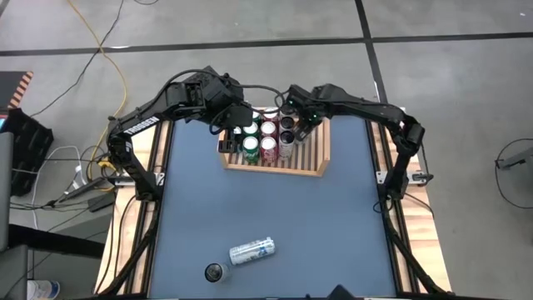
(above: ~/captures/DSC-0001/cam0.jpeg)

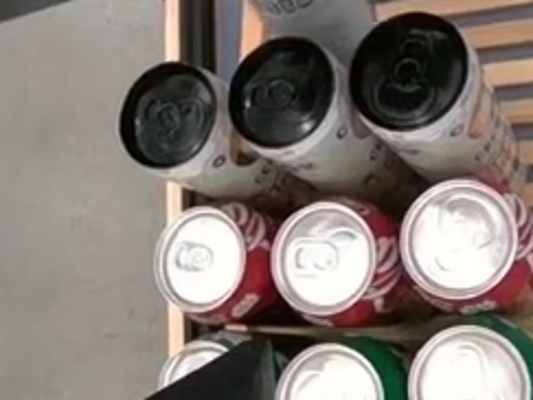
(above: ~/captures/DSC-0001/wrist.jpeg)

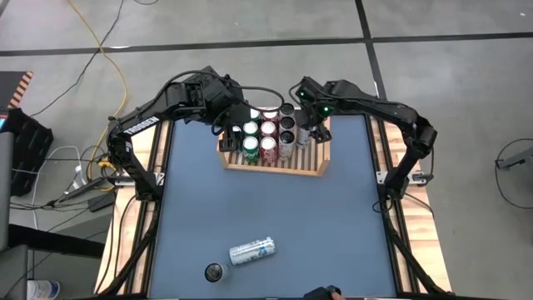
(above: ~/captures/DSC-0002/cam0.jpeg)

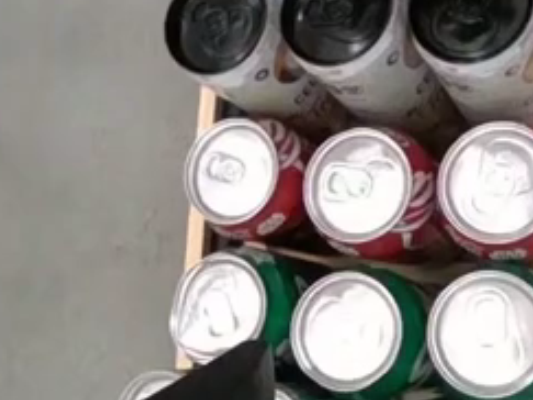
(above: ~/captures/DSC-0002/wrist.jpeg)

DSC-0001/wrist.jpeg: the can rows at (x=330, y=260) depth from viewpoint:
334 millimetres
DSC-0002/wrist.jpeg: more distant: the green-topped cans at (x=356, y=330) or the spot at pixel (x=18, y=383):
the spot at pixel (x=18, y=383)
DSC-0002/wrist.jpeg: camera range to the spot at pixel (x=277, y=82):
354 millimetres
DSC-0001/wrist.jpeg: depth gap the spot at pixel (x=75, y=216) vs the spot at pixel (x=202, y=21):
979 millimetres
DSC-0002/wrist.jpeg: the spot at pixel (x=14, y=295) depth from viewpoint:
1550 millimetres
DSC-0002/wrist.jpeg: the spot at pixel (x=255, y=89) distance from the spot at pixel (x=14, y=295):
1320 millimetres
